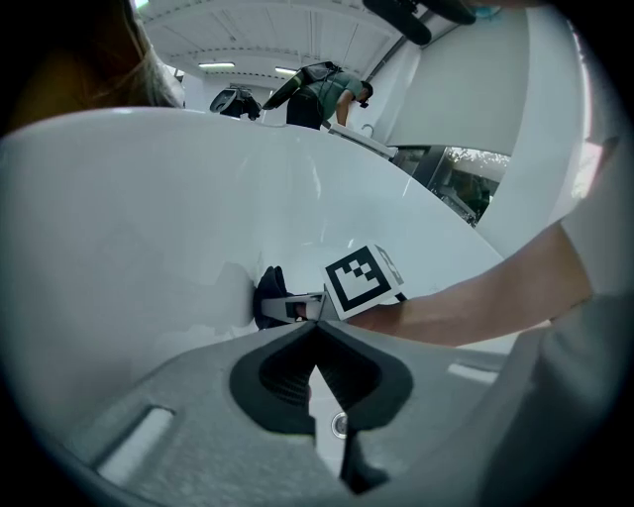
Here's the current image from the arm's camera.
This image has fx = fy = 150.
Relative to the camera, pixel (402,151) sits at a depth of 55 inches.
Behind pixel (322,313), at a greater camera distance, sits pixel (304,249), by 21 inches.
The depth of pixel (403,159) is 55 inches.
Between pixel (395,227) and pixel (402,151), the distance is 56 inches.
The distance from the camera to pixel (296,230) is 26 inches.
